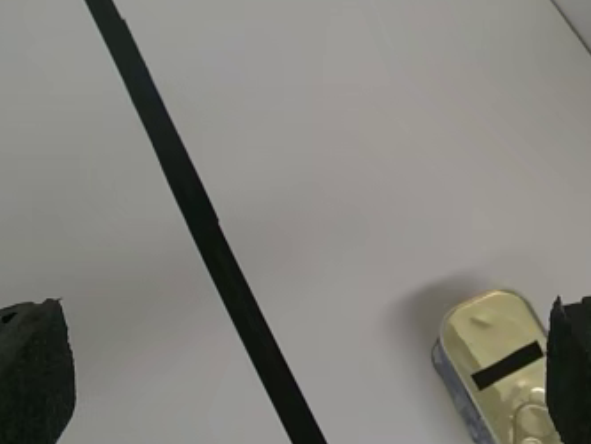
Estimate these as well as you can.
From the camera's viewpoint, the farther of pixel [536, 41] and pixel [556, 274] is pixel [536, 41].
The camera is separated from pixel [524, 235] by 45.0 cm.
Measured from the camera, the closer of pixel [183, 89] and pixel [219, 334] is pixel [219, 334].
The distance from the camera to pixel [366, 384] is 41.0 cm.
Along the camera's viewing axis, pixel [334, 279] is 43.9 cm out.
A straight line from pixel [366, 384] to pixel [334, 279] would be 6.9 cm long.
